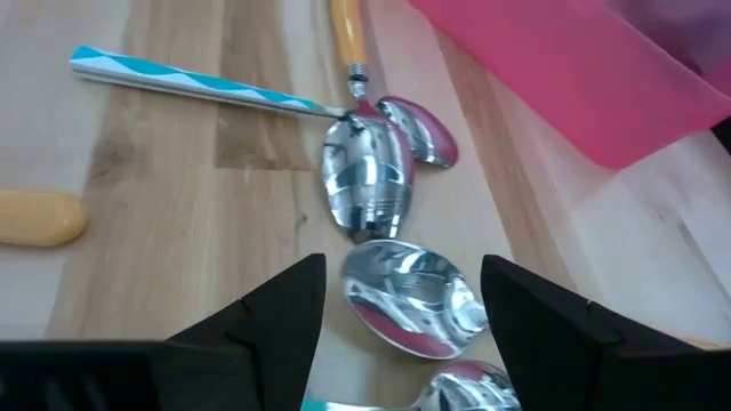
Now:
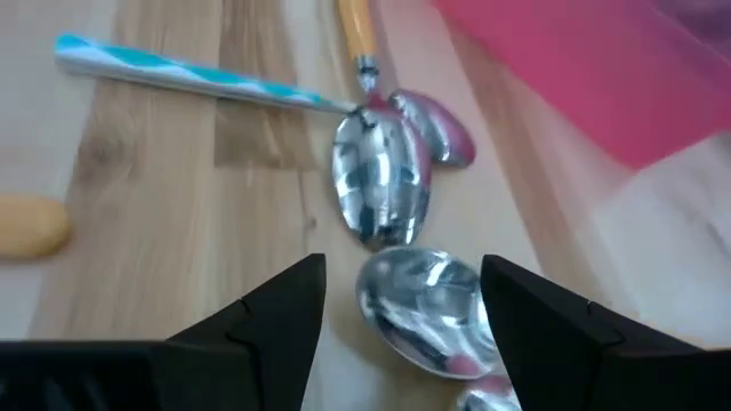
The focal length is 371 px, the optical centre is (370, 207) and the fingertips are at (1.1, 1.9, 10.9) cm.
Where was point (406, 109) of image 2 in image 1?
[393, 113]
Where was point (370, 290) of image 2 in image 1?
[352, 278]
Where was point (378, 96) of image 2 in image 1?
[367, 102]
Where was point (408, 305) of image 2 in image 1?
[381, 290]
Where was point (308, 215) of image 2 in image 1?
[300, 211]
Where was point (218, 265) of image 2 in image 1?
[218, 255]
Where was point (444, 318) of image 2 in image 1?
[416, 302]
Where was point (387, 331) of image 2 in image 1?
[365, 314]
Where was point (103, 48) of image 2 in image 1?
[114, 57]
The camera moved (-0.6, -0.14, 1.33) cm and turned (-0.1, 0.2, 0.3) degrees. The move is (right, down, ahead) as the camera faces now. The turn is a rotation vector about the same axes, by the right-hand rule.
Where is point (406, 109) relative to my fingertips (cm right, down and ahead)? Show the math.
Match in image 1: (393, 113)
Lens distortion: small
With the camera's turn undone = (393, 113) rotated by (0.1, -0.2, -0.3) degrees = (391, 112)
Disparity in x = 391 - 406 = -15 px
Pixels from centre = 391 - 370 = 21 px
Depth = (focal length * move right - pixels from centre * move ahead) / disparity = (371 * (-0.6) - 21 * 1.33) / (-15) = (-222.6 - 27.93) / (-15) = -250.53 / (-15) = 16.7 cm
Right of the camera = (x - centre x) * depth / focal length = (406 - 370) * 16.7 / 371 = 1.6 cm
Down from the camera = (y - centre y) * depth / focal length = (109 - 207) * 16.7 / 371 = -4.4 cm
Offset = (right, down, depth) - fingertips = (1.6, -4.4, 16.7) - (1.1, 1.9, 10.9) = (0.5, -6.3, 5.8) cm
Between the fingers? no
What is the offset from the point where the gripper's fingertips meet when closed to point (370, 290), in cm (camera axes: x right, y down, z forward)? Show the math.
Match in image 1: (352, 278)
Lens distortion: small
With the camera's turn undone = (352, 278) rotated by (0.1, -0.2, -0.3) degrees = (351, 277)
Disparity in x = 351 - 370 = -19 px
Pixels from centre = 351 - 370 = -19 px
Depth = (focal length * move right - pixels from centre * move ahead) / disparity = (371 * (-0.6) - (-19) * 1.33) / (-19) = (-222.6 - (-25.27)) / (-19) = -197.33 / (-19) = 10.4 cm
Right of the camera = (x - centre x) * depth / focal length = (370 - 370) * 10.4 / 371 = 0.0 cm
Down from the camera = (y - centre y) * depth / focal length = (290 - 207) * 10.4 / 371 = 2.3 cm
Offset = (right, down, depth) - fingertips = (0.0, 2.3, 10.4) - (1.1, 1.9, 10.9) = (-1.1, 0.4, -0.5) cm
Between the fingers? yes
